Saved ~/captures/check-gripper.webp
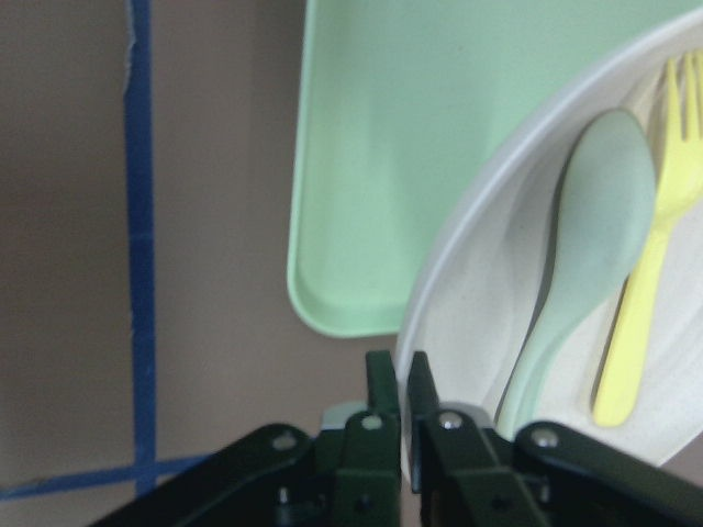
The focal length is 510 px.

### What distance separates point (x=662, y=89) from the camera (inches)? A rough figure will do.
Approximately 6 in.

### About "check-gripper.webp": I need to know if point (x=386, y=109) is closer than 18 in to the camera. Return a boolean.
true

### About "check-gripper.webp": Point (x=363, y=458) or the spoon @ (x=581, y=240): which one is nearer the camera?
I'd say point (x=363, y=458).

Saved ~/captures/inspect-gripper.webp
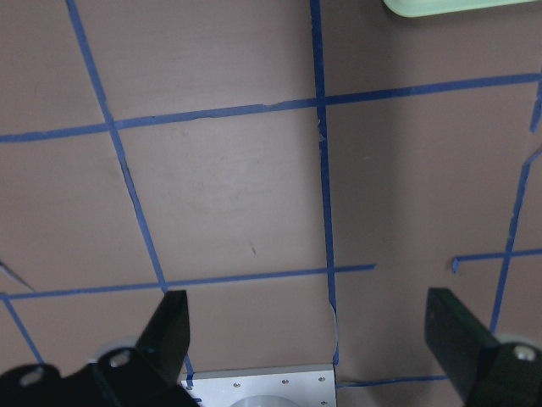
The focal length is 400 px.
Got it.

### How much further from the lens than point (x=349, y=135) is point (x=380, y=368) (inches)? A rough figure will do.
7 in more distance.

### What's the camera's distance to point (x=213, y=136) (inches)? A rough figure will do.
18 in from the camera.

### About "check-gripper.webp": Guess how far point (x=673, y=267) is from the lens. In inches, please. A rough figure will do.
The depth is 8 in.

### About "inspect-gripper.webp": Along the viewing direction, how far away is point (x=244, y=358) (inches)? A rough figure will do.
Around 25 in.

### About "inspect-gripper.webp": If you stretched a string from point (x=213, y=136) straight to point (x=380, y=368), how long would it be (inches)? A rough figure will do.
Looks like 18 in.

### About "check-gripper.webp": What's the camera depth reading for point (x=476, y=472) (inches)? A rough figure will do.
The depth is 3 in.

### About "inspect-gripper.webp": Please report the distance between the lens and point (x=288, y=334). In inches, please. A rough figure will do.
It's 24 in away.

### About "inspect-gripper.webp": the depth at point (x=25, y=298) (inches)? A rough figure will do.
Point (x=25, y=298) sits about 22 in away.

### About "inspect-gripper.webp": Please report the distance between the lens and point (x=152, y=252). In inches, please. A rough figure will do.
Roughly 21 in from the viewpoint.

